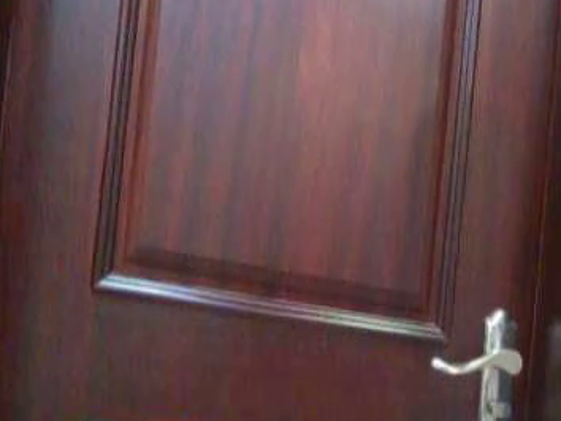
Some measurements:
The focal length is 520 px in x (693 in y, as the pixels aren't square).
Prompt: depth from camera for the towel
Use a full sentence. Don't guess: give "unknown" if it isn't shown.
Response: unknown

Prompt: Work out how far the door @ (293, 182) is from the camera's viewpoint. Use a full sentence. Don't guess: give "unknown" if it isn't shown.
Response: The estimated depth of the door @ (293, 182) from the camera is 0.661 m.

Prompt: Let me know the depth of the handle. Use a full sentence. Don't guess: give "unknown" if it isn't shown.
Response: The estimated depth of the handle from the camera is 0.623 m.

